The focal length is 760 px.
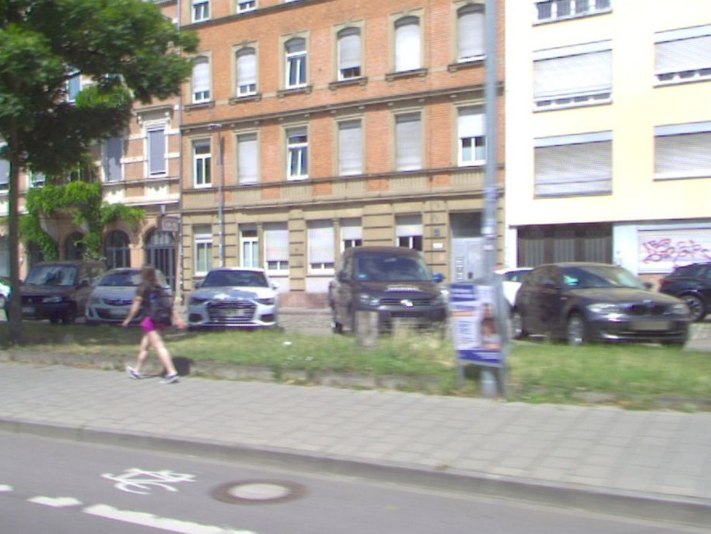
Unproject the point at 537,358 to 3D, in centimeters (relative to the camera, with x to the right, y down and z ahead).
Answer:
(254, 124, 1086)

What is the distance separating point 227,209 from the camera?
102 feet

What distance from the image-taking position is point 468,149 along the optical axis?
27.1 metres

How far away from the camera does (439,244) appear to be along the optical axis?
27175mm

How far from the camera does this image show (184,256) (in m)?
32.4

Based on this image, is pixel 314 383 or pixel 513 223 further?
pixel 513 223

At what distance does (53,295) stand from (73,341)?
5.02 m

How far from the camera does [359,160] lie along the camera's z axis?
28.9 meters

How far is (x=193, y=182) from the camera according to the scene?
3234 centimetres

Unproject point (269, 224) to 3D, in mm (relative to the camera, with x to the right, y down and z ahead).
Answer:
(-3495, -1650, 30734)

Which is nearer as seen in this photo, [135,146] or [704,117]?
[704,117]

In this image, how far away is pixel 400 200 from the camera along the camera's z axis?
2785 cm

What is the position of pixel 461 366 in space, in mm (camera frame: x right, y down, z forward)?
(1202, 1089, 8823)

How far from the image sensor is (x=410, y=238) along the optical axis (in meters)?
27.9

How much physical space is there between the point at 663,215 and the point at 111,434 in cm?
2041

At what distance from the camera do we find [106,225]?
34.5 meters

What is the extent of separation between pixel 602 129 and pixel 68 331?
56.9 feet

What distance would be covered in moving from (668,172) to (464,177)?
21.0 ft

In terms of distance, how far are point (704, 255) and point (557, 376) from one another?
17.0 meters

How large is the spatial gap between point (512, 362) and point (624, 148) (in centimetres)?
1633

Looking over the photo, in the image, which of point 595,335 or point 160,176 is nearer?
point 595,335

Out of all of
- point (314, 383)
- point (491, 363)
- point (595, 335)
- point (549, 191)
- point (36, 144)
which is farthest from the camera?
point (549, 191)

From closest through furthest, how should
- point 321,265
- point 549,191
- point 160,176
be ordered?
point 549,191 → point 321,265 → point 160,176
